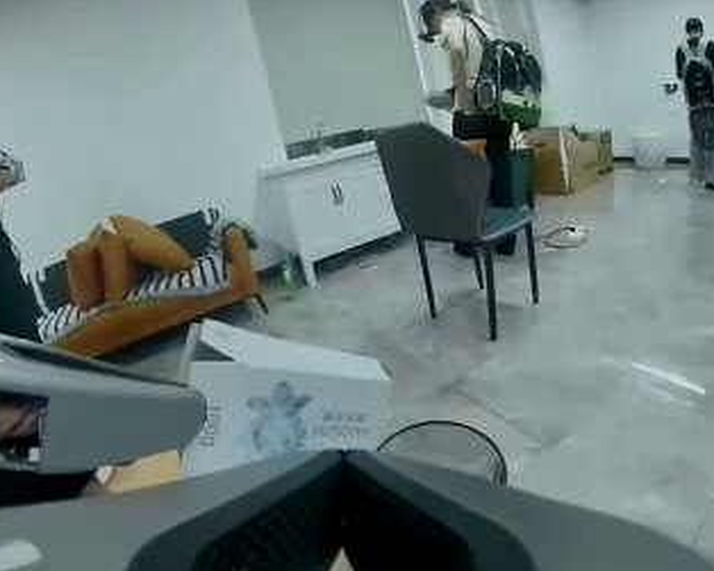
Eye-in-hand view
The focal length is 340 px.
Tell me how far into the scene pixel (414, 189) sits, measured from the camera.
(A) 232.9 centimetres (B) 114.7 centimetres (C) 163.4 centimetres

B

Tell me how far into the scene pixel (553, 365) sits, measured from the camera.
(A) 103.0 centimetres (B) 51.9 centimetres (C) 204.4 centimetres

A

Tell me how far into the scene the bin at (444, 447) sits, measured from the camera.
(A) 65.7 centimetres (B) 34.7 centimetres

A

Tell me how far into the scene pixel (576, 1) sits, measured from the camera.
(A) 916.0 centimetres (B) 207.5 centimetres (C) 340.4 centimetres (D) 558.4 centimetres

C

Tell me how far into the scene pixel (251, 412) sits, measured from the camera.
(A) 9.8 centimetres (B) 16.0 centimetres

B

Tell me how far into the scene pixel (205, 174) sits, measured from the camera.
(A) 335.3 centimetres (B) 216.6 centimetres

B

